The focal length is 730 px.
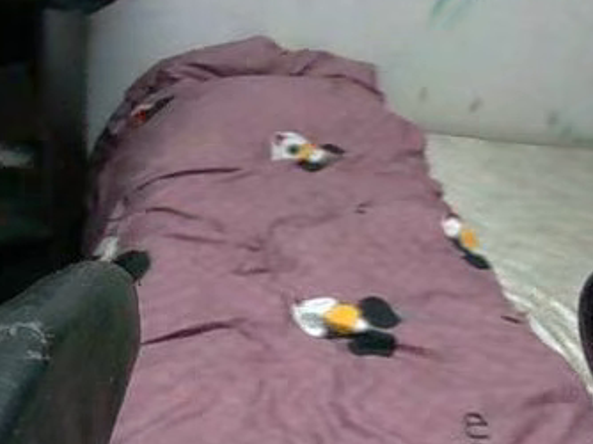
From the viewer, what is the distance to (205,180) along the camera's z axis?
1.066 metres

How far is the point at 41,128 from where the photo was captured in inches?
42.39

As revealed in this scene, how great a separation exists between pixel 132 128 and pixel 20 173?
0.221 metres

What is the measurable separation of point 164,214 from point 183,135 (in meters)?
0.217

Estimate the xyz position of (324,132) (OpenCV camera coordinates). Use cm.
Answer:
(4.7, -15.4, 126.2)

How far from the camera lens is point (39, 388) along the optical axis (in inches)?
2.65

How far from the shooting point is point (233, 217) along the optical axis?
98.2 cm

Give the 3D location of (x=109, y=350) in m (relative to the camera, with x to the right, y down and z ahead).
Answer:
(-0.024, 0.016, 0.091)

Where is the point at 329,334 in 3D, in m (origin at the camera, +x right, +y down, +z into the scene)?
(0.035, 0.123, 0.782)

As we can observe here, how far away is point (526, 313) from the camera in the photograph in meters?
0.914

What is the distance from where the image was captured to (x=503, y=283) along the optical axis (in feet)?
3.211

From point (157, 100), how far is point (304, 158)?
29.8 centimetres

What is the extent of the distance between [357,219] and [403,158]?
0.874 feet

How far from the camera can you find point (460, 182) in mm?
1298

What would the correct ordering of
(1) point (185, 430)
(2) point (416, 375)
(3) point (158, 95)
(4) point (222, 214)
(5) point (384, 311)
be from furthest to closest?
(3) point (158, 95) → (4) point (222, 214) → (5) point (384, 311) → (2) point (416, 375) → (1) point (185, 430)

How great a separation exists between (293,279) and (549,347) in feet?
1.000

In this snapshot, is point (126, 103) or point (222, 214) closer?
point (222, 214)

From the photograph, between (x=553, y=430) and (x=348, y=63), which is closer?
(x=553, y=430)

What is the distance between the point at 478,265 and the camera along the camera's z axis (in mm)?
986

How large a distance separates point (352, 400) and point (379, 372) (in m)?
0.057

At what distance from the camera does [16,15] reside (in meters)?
0.996

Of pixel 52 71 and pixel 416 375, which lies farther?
pixel 52 71

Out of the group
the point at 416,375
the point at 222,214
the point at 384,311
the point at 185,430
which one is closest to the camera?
the point at 185,430
